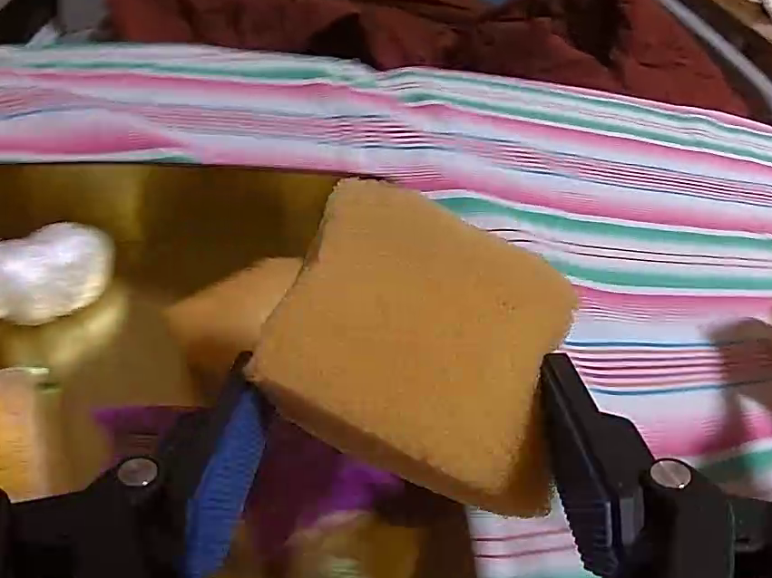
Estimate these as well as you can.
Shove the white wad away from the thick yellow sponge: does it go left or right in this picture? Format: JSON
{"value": "left"}
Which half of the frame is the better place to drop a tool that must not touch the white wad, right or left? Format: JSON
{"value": "right"}
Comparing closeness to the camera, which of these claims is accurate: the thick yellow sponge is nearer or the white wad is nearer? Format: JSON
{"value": "the thick yellow sponge is nearer"}
